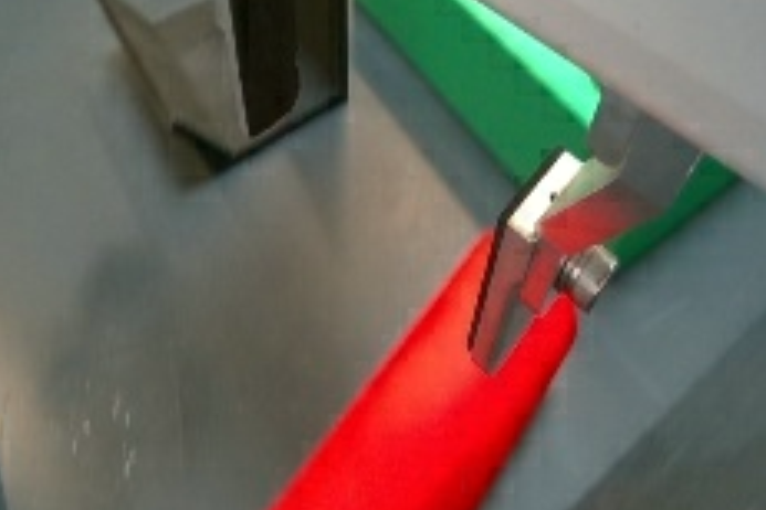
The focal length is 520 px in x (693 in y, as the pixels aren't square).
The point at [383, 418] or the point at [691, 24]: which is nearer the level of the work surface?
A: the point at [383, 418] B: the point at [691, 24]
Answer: A
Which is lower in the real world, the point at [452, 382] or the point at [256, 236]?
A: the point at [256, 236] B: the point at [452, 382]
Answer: A
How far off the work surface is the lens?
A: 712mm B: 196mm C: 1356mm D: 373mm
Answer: B
